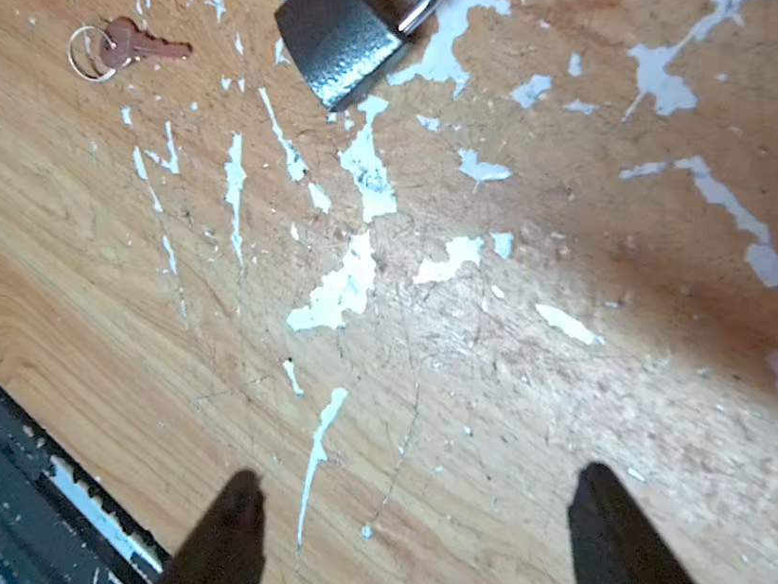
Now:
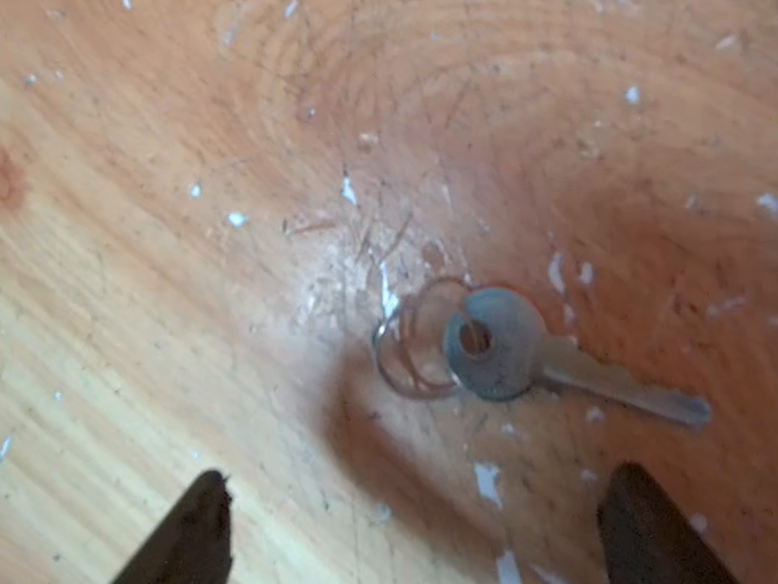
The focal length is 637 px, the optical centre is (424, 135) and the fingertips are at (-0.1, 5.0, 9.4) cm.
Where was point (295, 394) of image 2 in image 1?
[60, 100]
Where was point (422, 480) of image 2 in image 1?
[105, 124]
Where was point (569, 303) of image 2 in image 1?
[144, 18]
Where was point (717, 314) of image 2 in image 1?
[189, 6]
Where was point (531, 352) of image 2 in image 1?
[128, 44]
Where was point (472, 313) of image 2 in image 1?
[113, 35]
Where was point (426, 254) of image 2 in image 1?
[96, 13]
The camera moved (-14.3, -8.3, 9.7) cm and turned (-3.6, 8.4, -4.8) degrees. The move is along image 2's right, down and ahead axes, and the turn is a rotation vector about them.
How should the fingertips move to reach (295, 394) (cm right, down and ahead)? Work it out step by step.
Match in image 1: (60, 100)
Lens distortion: small
Corrected for the turn = (60, 100) rotated by (3.6, -8.4, 4.8) degrees = (-73, 16)
Parallax in y = 16 - 394 = -378 px
Pixels from centre = 16 - 135 = -119 px
Depth = (focal length * move down - pixels from centre * move ahead) / parallax = (637 * (-8.3) - (-119) * 9.7) / (-378) = (-5287.1 - (-1154.3)) / (-378) = -4132.8 / (-378) = 10.9 cm
Right of the camera ~ -2.2 cm
Down from the camera ~ 4.2 cm
From the fingertips = (right, down, depth) - fingertips = (-2.2, 4.2, 10.9) - (-0.1, 5.0, 9.4) = (-2.1, -0.8, 1.5) cm
Between the fingers? no
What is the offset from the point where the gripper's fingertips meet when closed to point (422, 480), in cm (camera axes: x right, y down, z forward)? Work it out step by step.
Match in image 1: (105, 124)
Lens distortion: small
Corrected for the turn = (105, 124) rotated by (3.6, -8.4, 4.8) degrees = (-20, 48)
Parallax in x = -20 - 422 = -442 px
Pixels from centre = -20 - 424 = -444 px
Depth = (focal length * move right - pixels from centre * move ahead) / parallax = (637 * (-14.3) - (-444) * 9.7) / (-442) = (-9109.1 - (-4306.8)) / (-442) = -4802.3 / (-442) = 10.9 cm
Right of the camera ~ 0.0 cm
Down from the camera ~ 5.5 cm
From the fingertips = (right, down, depth) - fingertips = (0.0, 5.5, 10.9) - (-0.1, 5.0, 9.4) = (0.1, 0.5, 1.5) cm
Between the fingers? maybe
